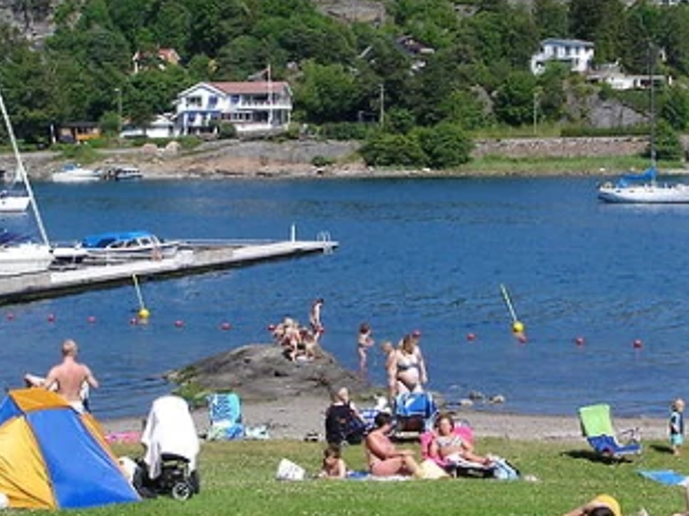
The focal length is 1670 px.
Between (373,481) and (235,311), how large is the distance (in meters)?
35.5

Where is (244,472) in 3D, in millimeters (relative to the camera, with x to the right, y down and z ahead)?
(-1147, 2477, 19279)

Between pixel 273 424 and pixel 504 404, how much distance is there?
7.38 metres

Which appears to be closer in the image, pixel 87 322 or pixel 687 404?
pixel 687 404

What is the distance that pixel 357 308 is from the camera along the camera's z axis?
2158 inches

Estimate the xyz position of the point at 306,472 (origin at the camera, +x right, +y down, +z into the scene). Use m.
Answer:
(-0.44, 2.51, 19.48)

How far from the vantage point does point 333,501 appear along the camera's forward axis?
16.2m

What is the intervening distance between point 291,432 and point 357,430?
21.3ft

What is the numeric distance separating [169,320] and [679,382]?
18.5m

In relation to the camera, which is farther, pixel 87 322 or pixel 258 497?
pixel 87 322

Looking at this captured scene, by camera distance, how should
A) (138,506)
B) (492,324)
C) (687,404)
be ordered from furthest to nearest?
(492,324), (687,404), (138,506)

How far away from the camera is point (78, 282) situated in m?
58.9

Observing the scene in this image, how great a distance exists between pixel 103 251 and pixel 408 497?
51.2 meters

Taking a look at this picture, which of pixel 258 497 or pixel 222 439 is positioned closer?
pixel 258 497

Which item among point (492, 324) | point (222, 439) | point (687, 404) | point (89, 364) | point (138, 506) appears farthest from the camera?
point (492, 324)

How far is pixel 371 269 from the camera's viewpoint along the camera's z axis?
68931 mm

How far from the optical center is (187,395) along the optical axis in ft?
111

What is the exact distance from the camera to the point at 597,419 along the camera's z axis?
71.5 feet

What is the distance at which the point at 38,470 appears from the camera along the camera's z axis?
52.4 ft

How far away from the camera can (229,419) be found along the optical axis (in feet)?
82.6

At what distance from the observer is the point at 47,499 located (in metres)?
15.9

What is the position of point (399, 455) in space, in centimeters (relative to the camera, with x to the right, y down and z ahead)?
(64, 226, 1916)

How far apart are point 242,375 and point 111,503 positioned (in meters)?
18.7
